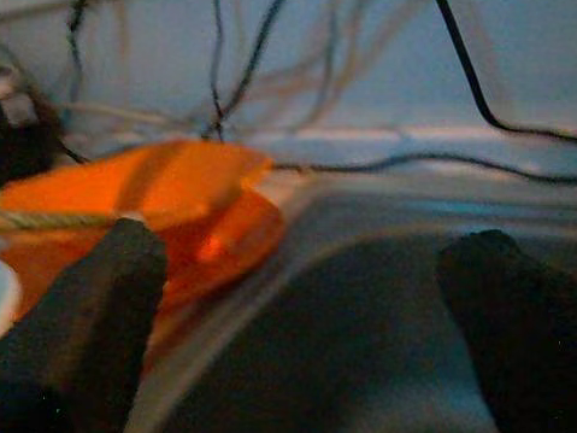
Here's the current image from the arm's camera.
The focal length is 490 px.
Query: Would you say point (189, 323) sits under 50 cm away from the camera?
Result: yes
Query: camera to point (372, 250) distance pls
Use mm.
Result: 368 mm
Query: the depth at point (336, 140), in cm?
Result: 47.4 cm
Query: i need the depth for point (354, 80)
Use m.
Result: 0.440 m
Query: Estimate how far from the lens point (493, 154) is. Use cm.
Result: 40.7 cm
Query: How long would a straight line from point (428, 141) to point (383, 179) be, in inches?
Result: 2.0 in
